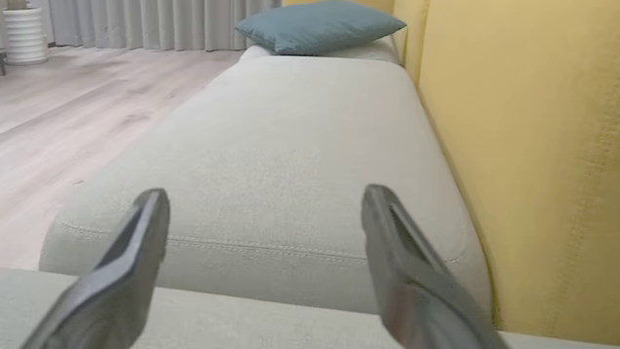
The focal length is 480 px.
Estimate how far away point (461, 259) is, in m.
0.537
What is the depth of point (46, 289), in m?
0.418
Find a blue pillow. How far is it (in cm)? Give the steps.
Location: (302, 29)
Edge pixels: (248, 37), (395, 17)
Size in pixels = √((395 − 248)² + (37 − 17)²) = 148 px
Real size ≈ 50.5 cm
Distance = focal length × real size ÷ size in pixels = 480 × 50.5 ÷ 148 = 163.8 cm
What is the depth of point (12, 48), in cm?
312.7
